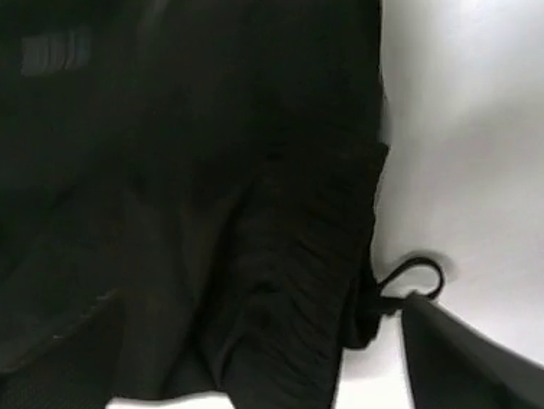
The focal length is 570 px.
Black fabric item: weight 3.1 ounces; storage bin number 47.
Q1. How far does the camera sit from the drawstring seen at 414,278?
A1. Maybe 0.266 m.

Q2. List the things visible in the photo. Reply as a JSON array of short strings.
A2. ["black fabric item", "black cord loop", "white surface", "dark gripper parts"]

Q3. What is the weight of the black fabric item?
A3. 3.1 ounces

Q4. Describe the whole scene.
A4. A black piece of fabric with a gathered section lies across a plain white surface, filling most of the view. A small loop of black cord sticks out from its right side. Dark, blurry parts that look like the gripper show at the bottom corners.

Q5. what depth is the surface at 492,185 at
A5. The depth is 0.234 m.

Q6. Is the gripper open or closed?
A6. It looks open.

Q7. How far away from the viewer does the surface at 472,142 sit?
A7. Roughly 0.229 m.

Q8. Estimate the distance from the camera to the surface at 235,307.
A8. 0.256 m.

